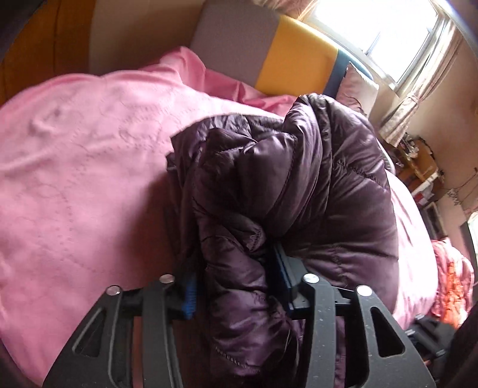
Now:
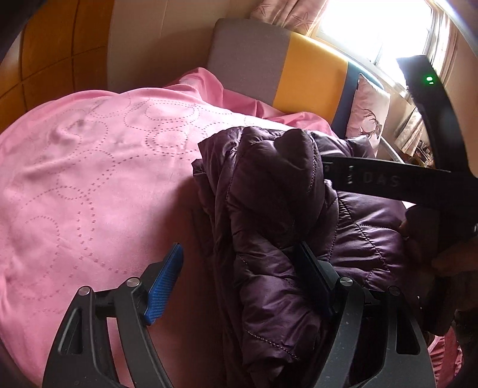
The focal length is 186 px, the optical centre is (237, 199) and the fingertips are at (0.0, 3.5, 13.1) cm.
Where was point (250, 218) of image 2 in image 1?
[218, 224]
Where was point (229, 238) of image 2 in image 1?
[196, 245]
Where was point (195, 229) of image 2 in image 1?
[167, 227]
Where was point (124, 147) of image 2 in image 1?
[98, 139]
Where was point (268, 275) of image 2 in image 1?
[235, 288]
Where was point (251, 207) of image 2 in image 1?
[217, 214]
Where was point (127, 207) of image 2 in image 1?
[101, 205]
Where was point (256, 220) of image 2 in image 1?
[224, 226]
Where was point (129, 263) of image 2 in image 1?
[105, 263]
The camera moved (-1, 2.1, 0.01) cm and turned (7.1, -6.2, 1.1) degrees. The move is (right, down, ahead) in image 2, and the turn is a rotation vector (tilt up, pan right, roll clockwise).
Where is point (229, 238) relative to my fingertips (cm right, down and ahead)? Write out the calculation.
Same point in image 1: (196, 245)
Lens distortion: small
Without the rotation = (196, 245) rotated by (-7.1, 6.2, -1.1) degrees = (217, 270)
Disparity in y = 270 - 238 = 32 px
Pixels from centre = 270 - 199 = 71 px
Depth = (focal length * move down - pixels from centre * move ahead) / disparity = (186 * 2.1 - 71 * 0.01) / 32 = (390.6 - 0.71) / 32 = 389.89 / 32 = 12.2 cm
Right of the camera = (x - centre x) * depth / focal length = (229 - 237) * 12.2 / 186 = -0.5 cm
Down from the camera = (y - centre y) * depth / focal length = (238 - 199) * 12.2 / 186 = 2.6 cm
From the fingertips = (right, down, depth) - fingertips = (-0.5, 2.6, 12.2) - (0.0, 3.5, 13.1) = (-0.5, -0.9, -0.9) cm
Between the fingers? maybe
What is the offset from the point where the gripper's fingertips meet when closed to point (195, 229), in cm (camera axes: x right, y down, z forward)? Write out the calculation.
Same point in image 1: (167, 227)
Lens distortion: small
Without the rotation = (167, 227) rotated by (-7.1, 6.2, -1.1) degrees = (188, 251)
Disparity in y = 251 - 229 = 22 px
Pixels from centre = 251 - 199 = 52 px
Depth = (focal length * move down - pixels from centre * move ahead) / disparity = (186 * 2.1 - 52 * 0.01) / 22 = (390.6 - 0.52) / 22 = 390.08 / 22 = 17.7 cm
Right of the camera: about -4.1 cm
Down from the camera: about 3.0 cm
From the fingertips = (right, down, depth) - fingertips = (-4.1, 3.0, 17.7) - (0.0, 3.5, 13.1) = (-4.1, -0.5, 4.6) cm
Between the fingers? no
